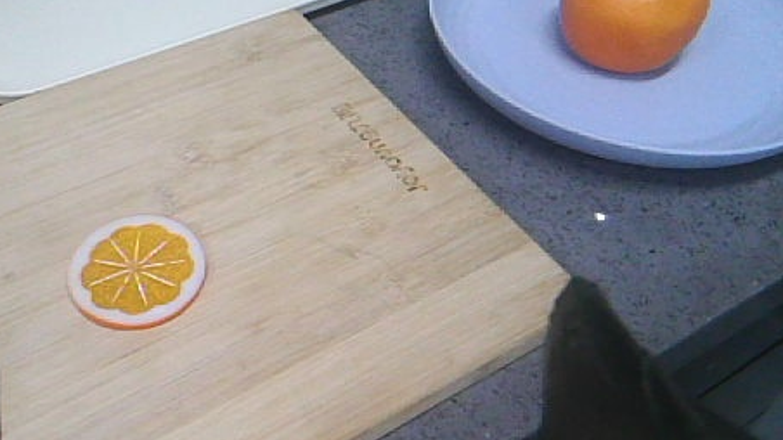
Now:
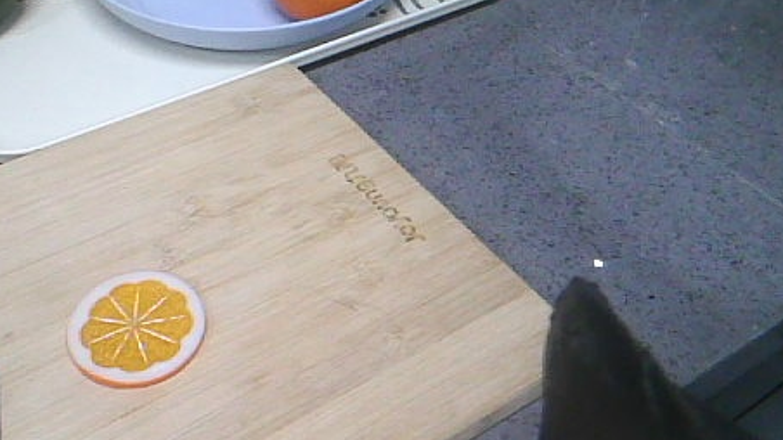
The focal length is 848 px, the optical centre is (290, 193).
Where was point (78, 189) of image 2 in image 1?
[79, 132]
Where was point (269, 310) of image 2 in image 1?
[270, 257]
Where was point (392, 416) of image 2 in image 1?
[390, 363]
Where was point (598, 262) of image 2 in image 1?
[600, 215]
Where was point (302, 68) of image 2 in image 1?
[307, 15]
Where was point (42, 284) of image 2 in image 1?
[42, 226]
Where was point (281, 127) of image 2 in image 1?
[285, 74]
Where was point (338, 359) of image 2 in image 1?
[338, 306]
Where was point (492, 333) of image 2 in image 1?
[492, 283]
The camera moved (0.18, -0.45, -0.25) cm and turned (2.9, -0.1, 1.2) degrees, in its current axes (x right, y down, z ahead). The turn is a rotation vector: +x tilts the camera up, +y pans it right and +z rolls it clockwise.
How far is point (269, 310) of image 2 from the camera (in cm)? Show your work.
Match in image 1: (270, 257)
Lens distortion: small
With the camera's turn undone = (270, 257) rotated by (-2.9, 0.1, -1.2) degrees = (273, 301)
Disparity in y = 301 - 310 = -9 px, too small to triangulate
Estimated depth ~ 36.7 cm
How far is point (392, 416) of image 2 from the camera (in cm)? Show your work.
Match in image 1: (390, 363)
Lens distortion: small
With the camera's turn undone = (390, 363) rotated by (-2.9, 0.1, -1.2) degrees = (397, 406)
Disparity in y = 406 - 416 = -10 px
Pixels from centre = 406 - 193 = 213 px
Depth = (focal length * move down - pixels from centre * move ahead) / disparity = (848 * (-0.45) - 213 * (-0.25)) / (-10) = (-381.6 - (-53.25)) / (-10) = -328.35 / (-10) = 32.8 cm
